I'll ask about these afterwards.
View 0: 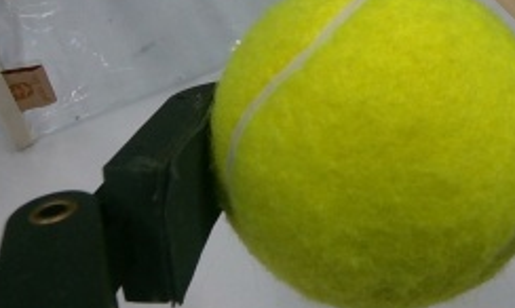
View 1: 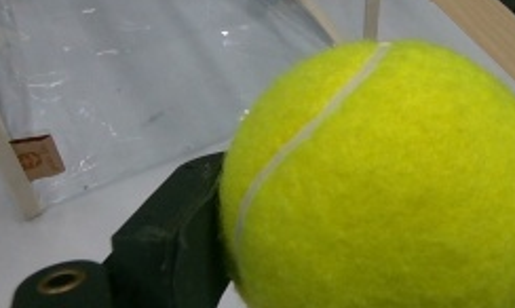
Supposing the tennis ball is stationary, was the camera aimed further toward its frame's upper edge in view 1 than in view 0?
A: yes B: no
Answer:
A
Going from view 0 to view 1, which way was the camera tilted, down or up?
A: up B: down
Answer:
A
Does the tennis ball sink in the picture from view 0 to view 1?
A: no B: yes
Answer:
B
